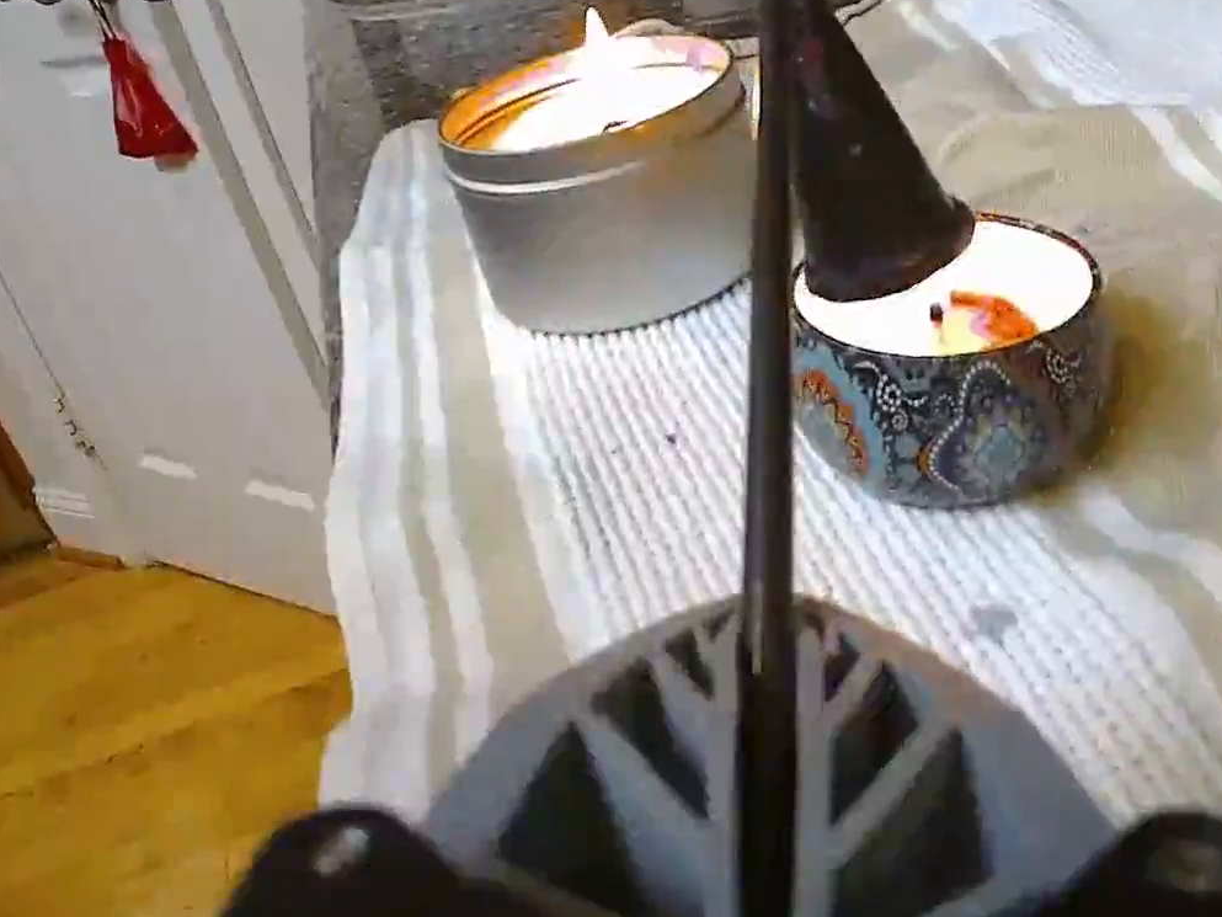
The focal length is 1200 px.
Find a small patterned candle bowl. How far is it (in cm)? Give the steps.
Position in the image: (964, 387)
Endpoints: (932, 275), (983, 505)
Apparent size = √((983 − 932)² + (505 − 275)²) = 236 px
Physical size ≈ 4.2 cm
Depth = focal length × physical size / apparent size = 1200 × 4.2 / 236 = 21.4 cm
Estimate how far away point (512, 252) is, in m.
0.30
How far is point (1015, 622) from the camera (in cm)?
18.8
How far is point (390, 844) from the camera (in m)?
0.08
